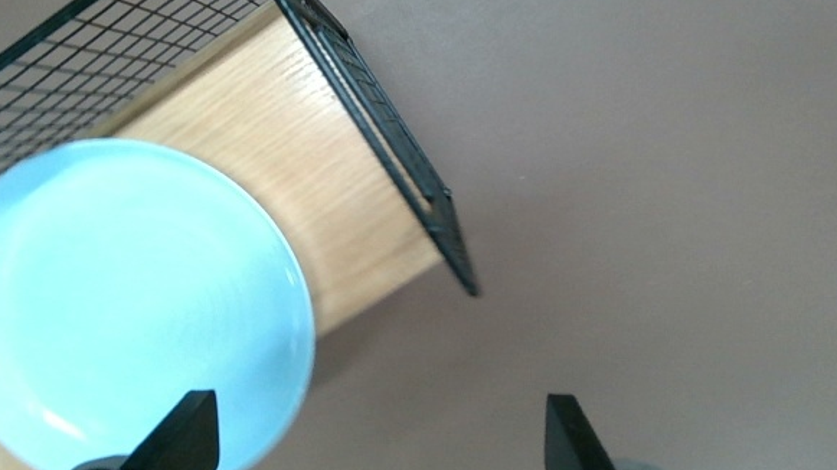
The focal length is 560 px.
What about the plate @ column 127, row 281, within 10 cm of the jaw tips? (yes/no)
No.

